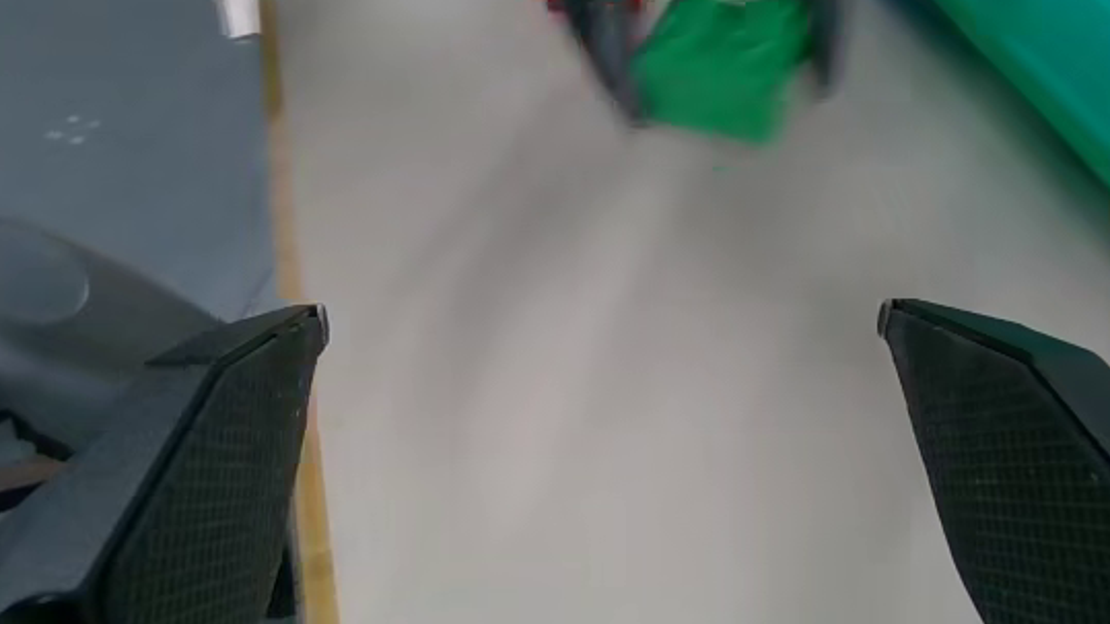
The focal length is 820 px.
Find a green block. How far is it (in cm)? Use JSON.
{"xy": [715, 64], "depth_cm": 19.2}
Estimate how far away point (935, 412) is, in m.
0.09
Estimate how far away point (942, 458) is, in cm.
8.9
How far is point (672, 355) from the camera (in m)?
0.20
